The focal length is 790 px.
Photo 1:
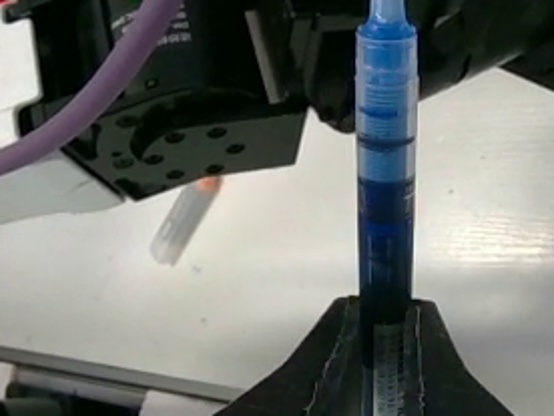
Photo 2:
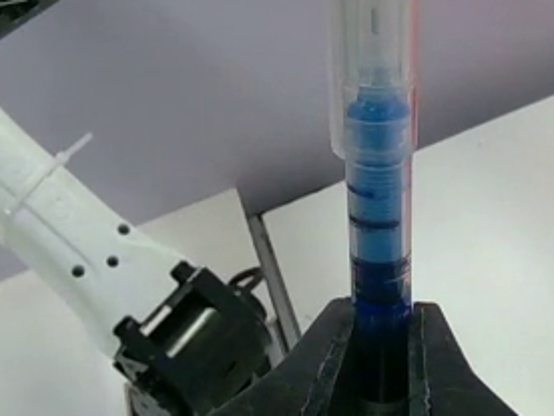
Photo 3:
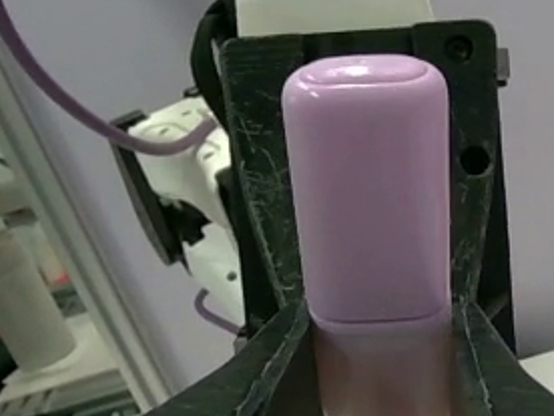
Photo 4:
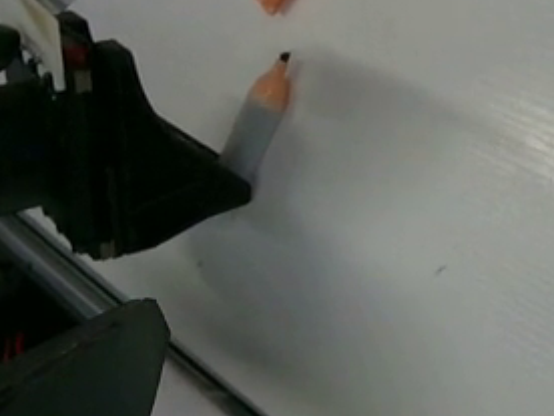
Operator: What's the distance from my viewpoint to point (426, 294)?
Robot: Point (426, 294) appears at a camera distance of 35.2 centimeters.
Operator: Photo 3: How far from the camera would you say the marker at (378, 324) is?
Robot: Seen from the camera, the marker at (378, 324) lies at a depth of 12.9 centimeters.
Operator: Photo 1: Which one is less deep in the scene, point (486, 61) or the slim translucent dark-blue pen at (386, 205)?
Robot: Comparing point (486, 61) and the slim translucent dark-blue pen at (386, 205), the smaller distance from the camera belongs to the slim translucent dark-blue pen at (386, 205).
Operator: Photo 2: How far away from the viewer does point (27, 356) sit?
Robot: Point (27, 356) sits 71.9 centimeters from the camera.
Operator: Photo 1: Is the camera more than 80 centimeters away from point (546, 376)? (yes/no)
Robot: no
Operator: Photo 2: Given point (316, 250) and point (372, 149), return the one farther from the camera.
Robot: Of point (316, 250) and point (372, 149), the one farther from the camera is point (316, 250).
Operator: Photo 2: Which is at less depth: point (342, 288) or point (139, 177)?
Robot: Of point (342, 288) and point (139, 177), the one in front from the camera's view is point (342, 288).
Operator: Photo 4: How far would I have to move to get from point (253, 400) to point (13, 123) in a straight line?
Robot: Going straight from point (253, 400) to point (13, 123) covers 17.7 centimeters.
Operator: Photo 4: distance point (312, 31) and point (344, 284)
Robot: Going straight from point (312, 31) to point (344, 284) covers 14.2 centimeters.
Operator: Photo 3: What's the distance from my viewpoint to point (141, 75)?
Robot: Seen from the camera, point (141, 75) lies at a depth of 74.5 centimeters.
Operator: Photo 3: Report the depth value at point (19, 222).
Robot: The camera depth at point (19, 222) is 113.9 centimeters.
